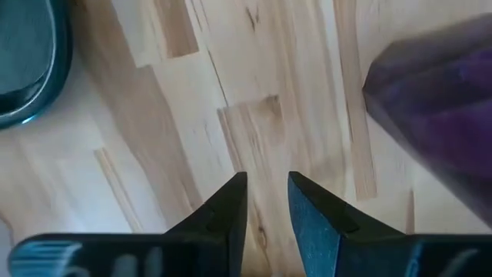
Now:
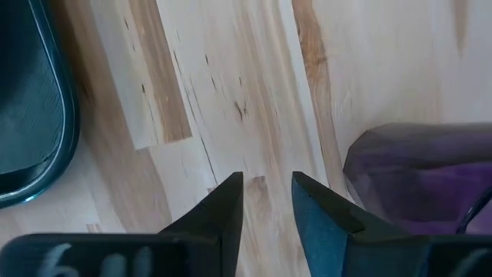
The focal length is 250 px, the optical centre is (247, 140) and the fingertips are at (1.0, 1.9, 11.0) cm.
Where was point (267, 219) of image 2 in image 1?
[279, 143]
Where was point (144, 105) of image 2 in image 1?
[143, 14]
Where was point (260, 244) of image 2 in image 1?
[271, 167]
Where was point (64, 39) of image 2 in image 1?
out of view
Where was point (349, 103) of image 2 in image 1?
[376, 8]
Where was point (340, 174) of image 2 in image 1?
[359, 93]
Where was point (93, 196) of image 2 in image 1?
[95, 119]
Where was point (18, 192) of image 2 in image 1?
[15, 112]
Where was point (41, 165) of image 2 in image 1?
[34, 86]
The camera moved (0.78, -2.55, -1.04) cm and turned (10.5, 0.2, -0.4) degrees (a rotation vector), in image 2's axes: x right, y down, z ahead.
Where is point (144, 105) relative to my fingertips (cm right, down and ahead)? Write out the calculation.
Match in image 1: (143, 14)
Lens distortion: small
With the camera's turn undone = (143, 14) rotated by (-10.5, -0.2, 0.4) degrees = (150, 66)
Disparity in y = 66 - 105 = -39 px
Pixels from centre = 66 - 140 = -74 px
Depth = (focal length * move down - pixels from centre * move ahead) / disparity = (250 * (-2.55) - (-74) * (-1.04)) / (-39) = (-637.5 - 76.96) / (-39) = -714.46 / (-39) = 18.3 cm
Right of the camera = (x - centre x) * depth / focal length = (144 - 247) * 18.3 / 250 = -7.5 cm
Down from the camera = (y - centre y) * depth / focal length = (105 - 140) * 18.3 / 250 = -2.6 cm
Offset = (right, down, depth) - fingertips = (-7.5, -2.6, 18.3) - (1.0, 1.9, 11.0) = (-8.5, -4.5, 7.3) cm
Between the fingers? no
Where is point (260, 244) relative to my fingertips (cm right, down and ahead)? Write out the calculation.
Match in image 1: (271, 167)
Lens distortion: small
With the camera's turn undone = (271, 167) rotated by (-10.5, -0.2, 0.4) degrees = (271, 215)
Disparity in y = 215 - 244 = -29 px
Pixels from centre = 215 - 140 = 75 px
Depth = (focal length * move down - pixels from centre * move ahead) / disparity = (250 * (-2.55) - 75 * (-1.04)) / (-29) = (-637.5 - (-78)) / (-29) = -559.5 / (-29) = 19.3 cm
Right of the camera = (x - centre x) * depth / focal length = (260 - 247) * 19.3 / 250 = 1.0 cm
Down from the camera = (y - centre y) * depth / focal length = (244 - 140) * 19.3 / 250 = 8.0 cm
Offset = (right, down, depth) - fingertips = (1.0, 8.0, 19.3) - (1.0, 1.9, 11.0) = (0.0, 6.1, 8.3) cm
Between the fingers? no
